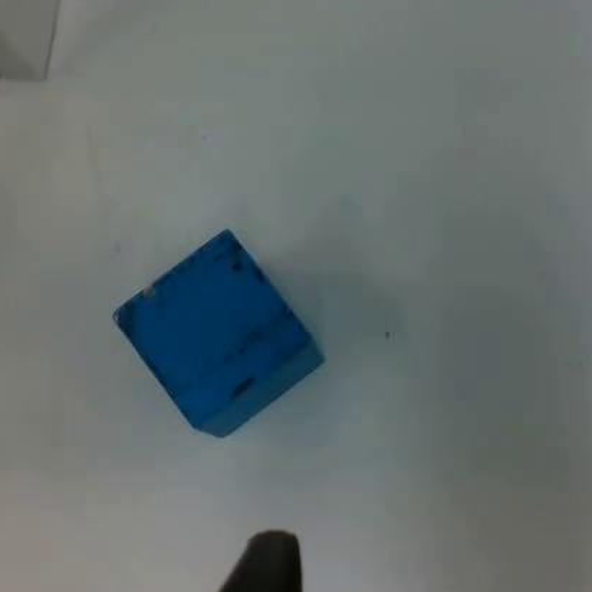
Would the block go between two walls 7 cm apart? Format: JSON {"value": true}
